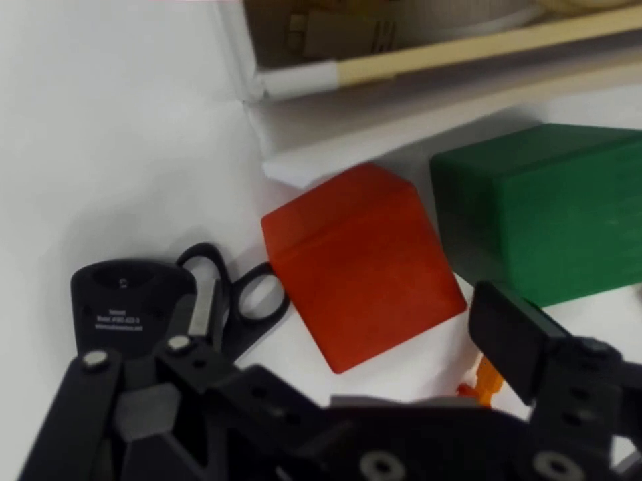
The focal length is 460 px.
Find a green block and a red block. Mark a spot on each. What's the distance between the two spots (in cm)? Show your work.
Green block: pixel (547, 191), depth ≈ 14.0 cm
Red block: pixel (354, 248), depth ≈ 14.5 cm
Offset in the image plane ≈ 6.0 cm
Depth offset = 14.5 - 14.0 = 0.5 cm
Total distance = sqrt(offset in the image plane^2 + depth offset^2) = sqrt(6.0^2 + 0.5^2) = 6.0 cm
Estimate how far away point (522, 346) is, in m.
0.126
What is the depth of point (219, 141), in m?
0.181
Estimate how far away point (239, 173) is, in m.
0.185
